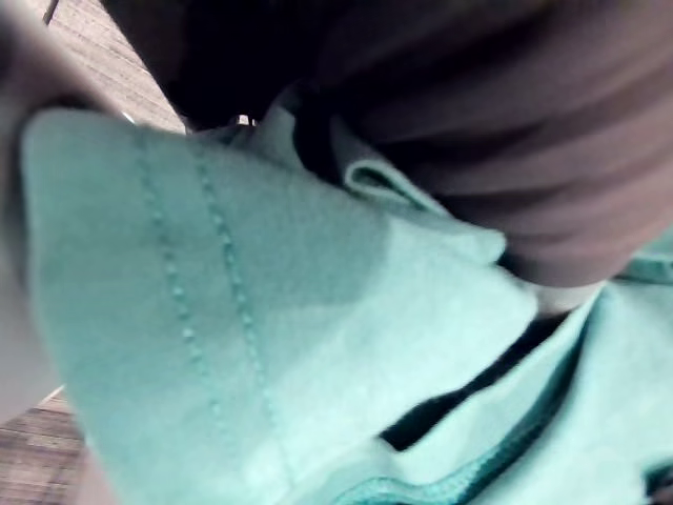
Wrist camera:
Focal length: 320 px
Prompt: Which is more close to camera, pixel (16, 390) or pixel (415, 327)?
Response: Pixel (415, 327).

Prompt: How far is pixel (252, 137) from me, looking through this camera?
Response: Roughly 2.7 in.

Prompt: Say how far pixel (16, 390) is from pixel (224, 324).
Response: Roughly 4.0 in.

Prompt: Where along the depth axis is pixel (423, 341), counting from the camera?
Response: Roughly 2.5 in.

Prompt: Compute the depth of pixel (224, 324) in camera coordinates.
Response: Roughly 2.1 in.

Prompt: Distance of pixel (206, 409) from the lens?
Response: Roughly 2.1 in.

